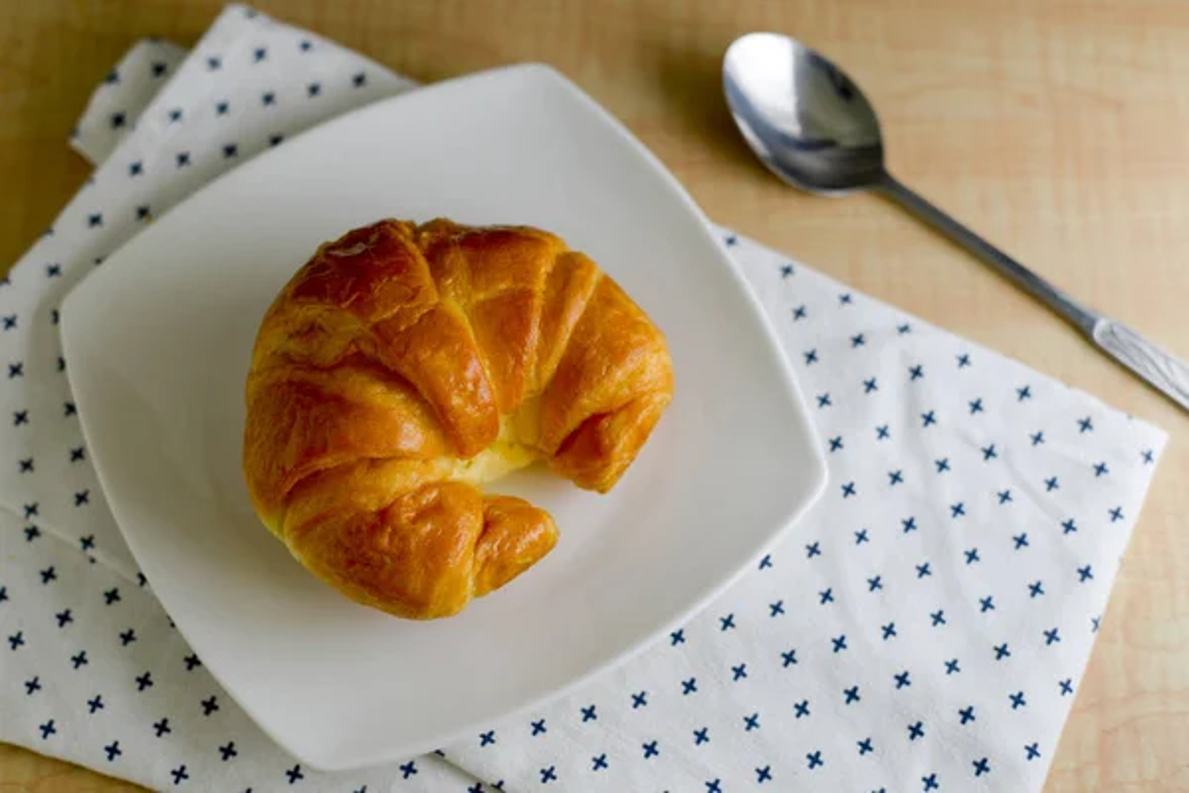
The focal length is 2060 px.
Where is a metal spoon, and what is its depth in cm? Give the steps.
Location: (851, 161)
Edges: (724, 58), (1188, 395)
Size in the image = √((1188 - 724)² + (395 - 58)²) = 573 px
True size ≈ 17.1 cm
Distance from the camera = focal length × true size / size in the image = 2060 × 17.1 / 573 = 61.5 cm
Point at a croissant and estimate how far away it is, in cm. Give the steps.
Location: (438, 407)
Edges: (260, 518), (621, 292)
Size in the image = √((621 - 260)² + (518 - 292)²) = 426 px
True size ≈ 10.7 cm
Distance from the camera = focal length × true size / size in the image = 2060 × 10.7 / 426 = 51.7 cm
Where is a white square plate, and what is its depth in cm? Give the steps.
Location: (609, 542)
Edges: (98, 464), (787, 369)
Size in the image = √((787 - 98)² + (464 - 369)²) = 696 px
True size ≈ 19.0 cm
Distance from the camera = focal length × true size / size in the image = 2060 × 19.0 / 696 = 56.2 cm
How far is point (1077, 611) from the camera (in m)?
0.558
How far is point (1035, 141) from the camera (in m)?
0.622
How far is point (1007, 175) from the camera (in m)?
0.617
